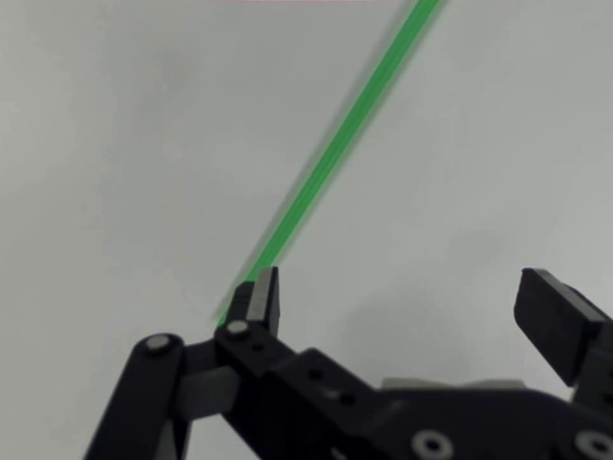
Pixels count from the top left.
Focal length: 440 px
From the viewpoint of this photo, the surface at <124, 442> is 0.076 m away.
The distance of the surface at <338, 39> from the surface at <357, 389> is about 0.169 m.
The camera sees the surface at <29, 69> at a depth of 0.226 m.
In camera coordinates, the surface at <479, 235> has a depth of 0.229 m.
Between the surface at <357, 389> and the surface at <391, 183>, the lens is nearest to the surface at <357, 389>.
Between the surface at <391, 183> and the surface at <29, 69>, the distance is 0.195 m.
